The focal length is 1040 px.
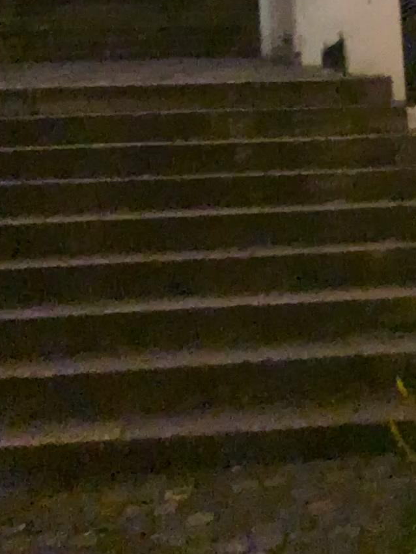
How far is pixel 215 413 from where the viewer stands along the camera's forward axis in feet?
12.3

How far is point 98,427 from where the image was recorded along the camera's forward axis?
371 centimetres

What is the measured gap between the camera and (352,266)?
4.42 metres

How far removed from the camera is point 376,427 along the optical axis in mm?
3586

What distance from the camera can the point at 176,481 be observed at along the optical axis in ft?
11.2

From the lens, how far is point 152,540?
3054mm

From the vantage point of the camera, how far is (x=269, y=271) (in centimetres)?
447

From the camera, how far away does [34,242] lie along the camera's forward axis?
4767 mm
